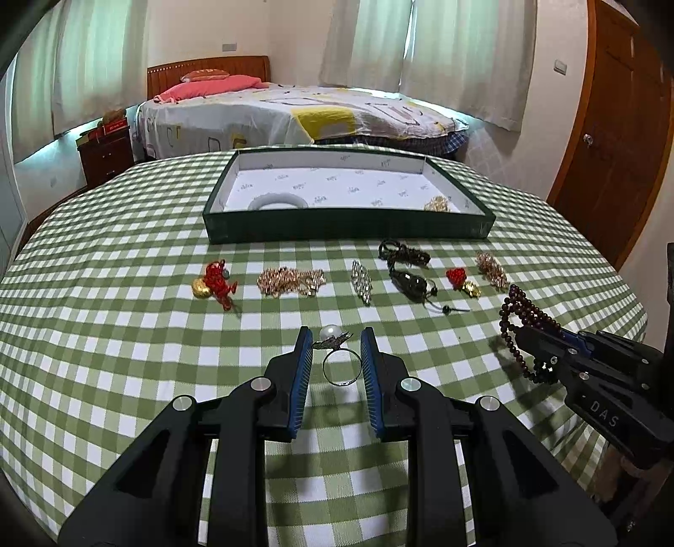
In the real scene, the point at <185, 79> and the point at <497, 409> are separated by 2.56 m, point to point.
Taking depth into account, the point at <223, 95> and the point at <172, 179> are 1.56 m apart.
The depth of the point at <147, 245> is 0.23 m.
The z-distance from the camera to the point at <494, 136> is 1.33 m.
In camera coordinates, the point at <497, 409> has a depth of 0.06 m.
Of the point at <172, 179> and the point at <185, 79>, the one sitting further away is the point at <185, 79>.
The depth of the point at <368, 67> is 1.51 m.
